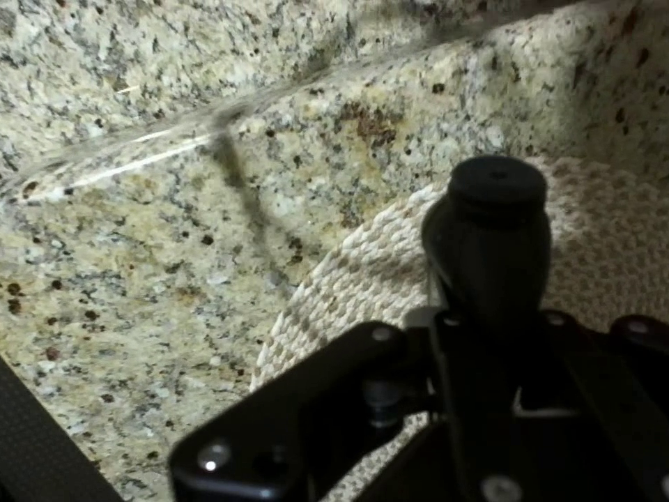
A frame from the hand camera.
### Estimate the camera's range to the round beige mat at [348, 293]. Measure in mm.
329 mm or so.

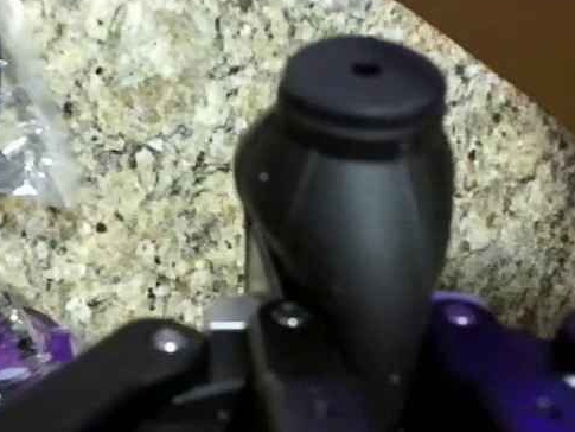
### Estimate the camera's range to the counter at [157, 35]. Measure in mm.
405 mm or so.

